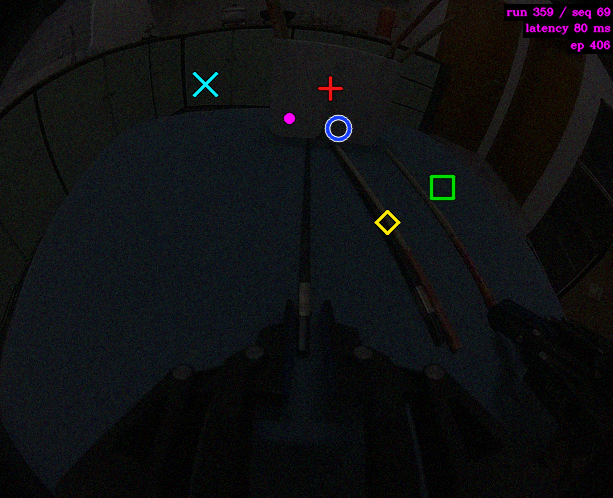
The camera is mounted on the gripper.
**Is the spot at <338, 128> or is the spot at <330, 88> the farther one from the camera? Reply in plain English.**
The spot at <338, 128> is deeper.

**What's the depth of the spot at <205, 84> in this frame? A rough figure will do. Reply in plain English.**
I'd say 1497 millimetres.

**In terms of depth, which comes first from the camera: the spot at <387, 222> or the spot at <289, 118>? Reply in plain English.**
The spot at <387, 222> is closer to the camera.

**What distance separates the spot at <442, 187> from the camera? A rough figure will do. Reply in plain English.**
246 millimetres or so.

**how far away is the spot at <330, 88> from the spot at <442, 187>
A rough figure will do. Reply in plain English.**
177 millimetres or so.

